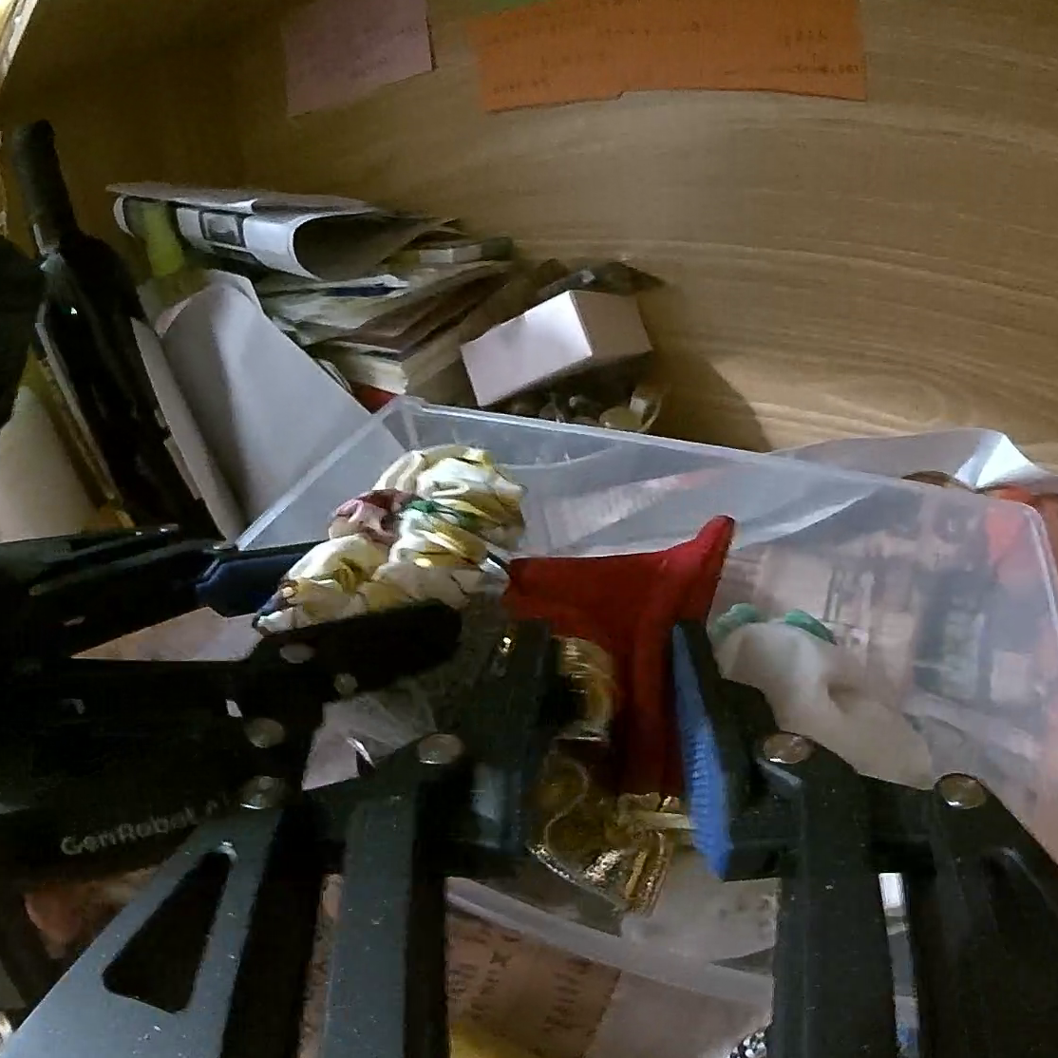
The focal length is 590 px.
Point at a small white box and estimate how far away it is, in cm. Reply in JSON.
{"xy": [572, 331], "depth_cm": 25.7}
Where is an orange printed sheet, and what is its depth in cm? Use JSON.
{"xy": [766, 28], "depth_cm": 19.3}
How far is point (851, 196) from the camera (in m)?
0.227
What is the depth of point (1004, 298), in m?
0.217
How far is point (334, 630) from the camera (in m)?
0.112
